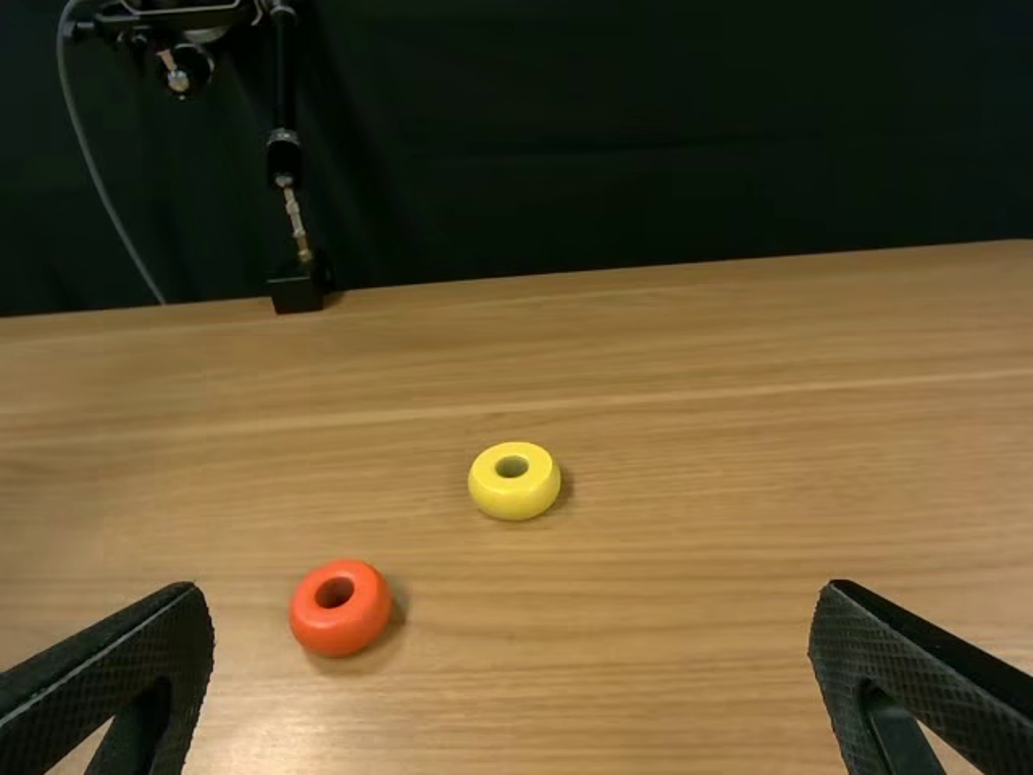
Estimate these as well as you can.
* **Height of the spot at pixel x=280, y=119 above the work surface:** 16cm.
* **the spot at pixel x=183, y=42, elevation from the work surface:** 23cm.
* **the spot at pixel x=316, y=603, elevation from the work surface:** 2cm.
